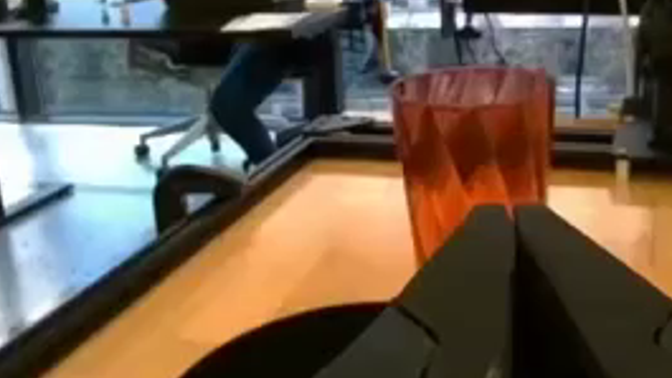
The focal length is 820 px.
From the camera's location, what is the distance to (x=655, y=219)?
2.061 feet

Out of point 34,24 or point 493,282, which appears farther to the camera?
point 34,24

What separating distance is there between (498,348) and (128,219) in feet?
9.84

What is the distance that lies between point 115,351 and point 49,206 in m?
2.83

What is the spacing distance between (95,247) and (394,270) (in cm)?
236.5

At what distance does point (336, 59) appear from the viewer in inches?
94.65

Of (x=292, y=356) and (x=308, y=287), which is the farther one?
(x=308, y=287)

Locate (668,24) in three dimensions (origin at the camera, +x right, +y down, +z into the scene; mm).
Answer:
(291, -144, 683)

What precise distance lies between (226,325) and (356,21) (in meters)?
1.87

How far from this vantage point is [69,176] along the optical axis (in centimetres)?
331.7

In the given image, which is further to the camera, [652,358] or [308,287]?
[308,287]

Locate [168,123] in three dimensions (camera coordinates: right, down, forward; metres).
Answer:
(-0.734, -0.301, 3.750)

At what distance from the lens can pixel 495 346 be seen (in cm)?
6.9

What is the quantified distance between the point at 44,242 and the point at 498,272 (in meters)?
2.96

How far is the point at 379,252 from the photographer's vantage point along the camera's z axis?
599mm

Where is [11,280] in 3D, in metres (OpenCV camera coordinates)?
(-0.962, 0.265, 2.621)

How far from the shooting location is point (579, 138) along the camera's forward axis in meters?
0.79

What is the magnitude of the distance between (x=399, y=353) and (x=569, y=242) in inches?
1.22

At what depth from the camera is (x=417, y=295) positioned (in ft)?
0.26

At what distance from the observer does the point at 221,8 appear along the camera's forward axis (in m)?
2.29

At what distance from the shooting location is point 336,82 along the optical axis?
243.6 cm

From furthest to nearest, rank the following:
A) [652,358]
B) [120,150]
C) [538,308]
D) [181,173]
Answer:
[120,150], [181,173], [538,308], [652,358]

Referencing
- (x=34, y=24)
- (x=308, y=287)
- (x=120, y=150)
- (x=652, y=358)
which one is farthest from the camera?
(x=120, y=150)
